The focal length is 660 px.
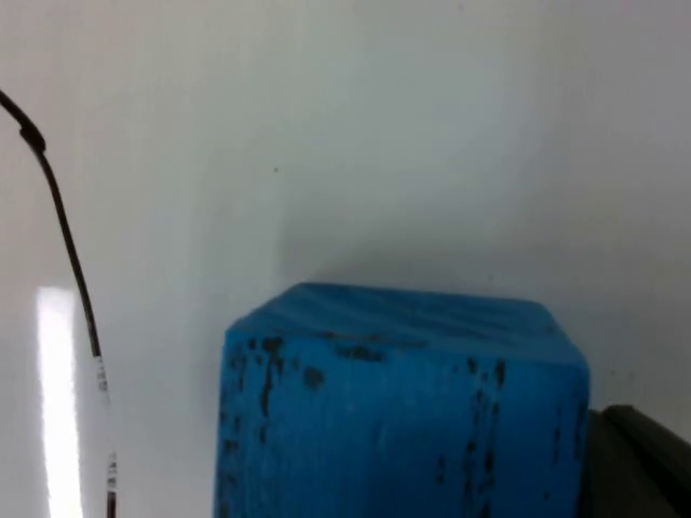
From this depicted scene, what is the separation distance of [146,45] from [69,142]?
0.091ft

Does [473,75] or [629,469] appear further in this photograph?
[473,75]

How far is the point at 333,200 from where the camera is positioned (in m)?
0.139

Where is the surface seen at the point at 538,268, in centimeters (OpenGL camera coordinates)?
(3.9, 0.2, -13.3)

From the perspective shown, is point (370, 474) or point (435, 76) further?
point (435, 76)

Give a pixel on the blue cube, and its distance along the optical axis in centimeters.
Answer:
(400,411), 9.1 centimeters

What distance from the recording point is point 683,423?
0.131 metres

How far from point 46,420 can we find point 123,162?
0.207 feet

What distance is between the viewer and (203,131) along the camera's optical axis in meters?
0.142

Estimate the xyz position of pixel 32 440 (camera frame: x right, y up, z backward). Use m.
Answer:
(-0.073, -0.038, -0.156)

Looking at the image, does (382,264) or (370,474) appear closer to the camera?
(370,474)

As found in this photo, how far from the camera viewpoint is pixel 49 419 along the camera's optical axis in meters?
0.155

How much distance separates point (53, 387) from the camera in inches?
6.06

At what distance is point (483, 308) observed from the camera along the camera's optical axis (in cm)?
12.4

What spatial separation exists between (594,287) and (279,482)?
75 mm

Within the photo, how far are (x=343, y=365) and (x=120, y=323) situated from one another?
0.076 meters

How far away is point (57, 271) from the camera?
0.151m

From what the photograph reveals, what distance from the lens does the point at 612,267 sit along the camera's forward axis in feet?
0.429
